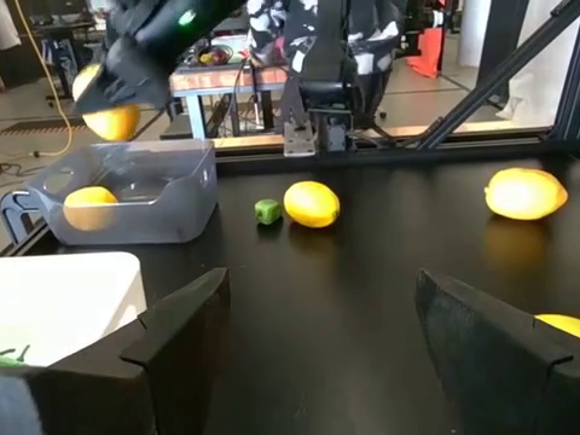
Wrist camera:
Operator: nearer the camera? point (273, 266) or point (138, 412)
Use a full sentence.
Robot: Of point (138, 412) and point (273, 266), the one nearer the lens is point (138, 412).
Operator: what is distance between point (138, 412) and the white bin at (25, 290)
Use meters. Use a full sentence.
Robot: The straight-line distance between point (138, 412) and the white bin at (25, 290) is 0.306 metres.
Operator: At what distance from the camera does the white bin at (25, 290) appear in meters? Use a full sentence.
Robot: The z-distance from the camera to the white bin at (25, 290) is 0.299 metres.
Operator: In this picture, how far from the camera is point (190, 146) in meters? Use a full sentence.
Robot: In this image, the depth of point (190, 146) is roughly 0.548 metres.
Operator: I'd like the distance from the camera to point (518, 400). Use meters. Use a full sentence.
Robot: Point (518, 400) sits 0.065 metres from the camera.
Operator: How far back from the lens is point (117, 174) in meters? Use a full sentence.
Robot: In this image, the depth of point (117, 174) is roughly 0.582 metres.
